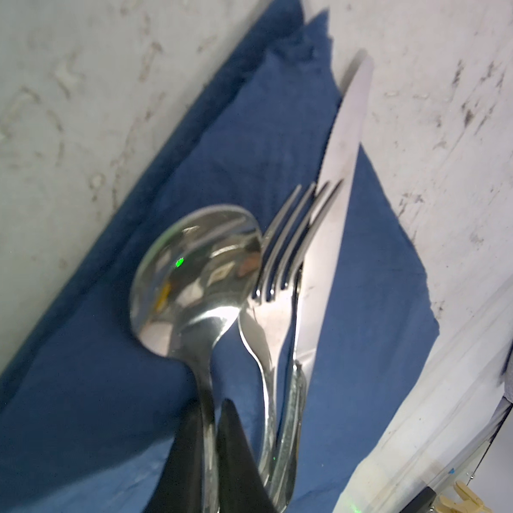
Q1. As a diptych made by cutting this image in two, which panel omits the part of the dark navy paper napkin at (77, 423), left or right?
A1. Right

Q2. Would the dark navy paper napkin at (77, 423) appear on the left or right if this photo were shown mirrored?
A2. Right

